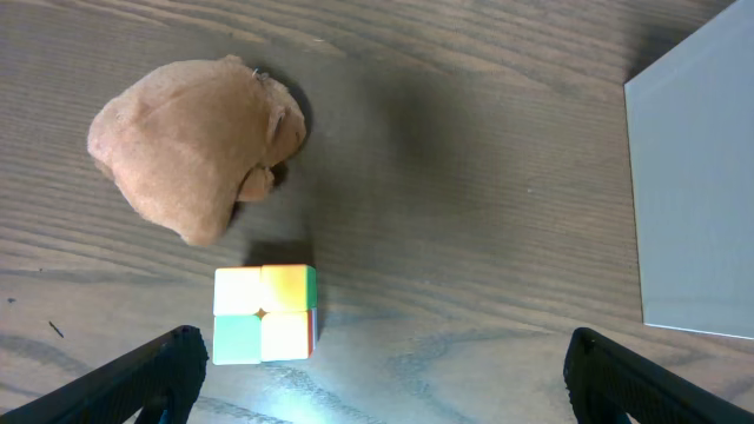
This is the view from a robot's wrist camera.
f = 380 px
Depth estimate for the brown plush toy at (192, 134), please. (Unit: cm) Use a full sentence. The brown plush toy at (192, 134) is at a depth of 18.5 centimeters.
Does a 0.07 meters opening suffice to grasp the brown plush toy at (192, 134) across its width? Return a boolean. False
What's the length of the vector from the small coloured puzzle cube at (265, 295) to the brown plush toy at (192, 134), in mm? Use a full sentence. The brown plush toy at (192, 134) lies at a distance from the small coloured puzzle cube at (265, 295) of about 89 millimeters.
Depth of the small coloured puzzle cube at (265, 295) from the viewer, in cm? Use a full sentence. From where the picture was taken, the small coloured puzzle cube at (265, 295) is about 20.2 centimeters away.
